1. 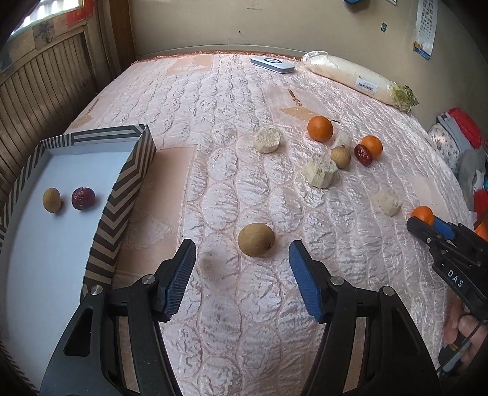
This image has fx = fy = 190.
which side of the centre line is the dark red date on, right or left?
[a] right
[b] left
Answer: b
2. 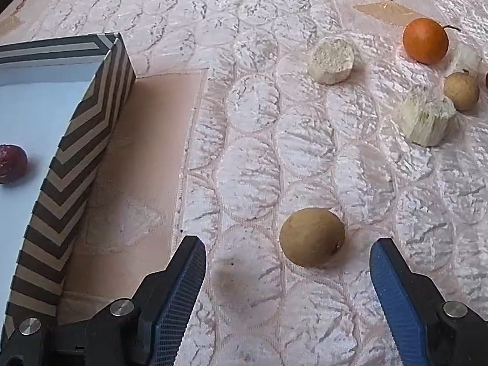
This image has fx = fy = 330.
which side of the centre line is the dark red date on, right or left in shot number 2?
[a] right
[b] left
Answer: b
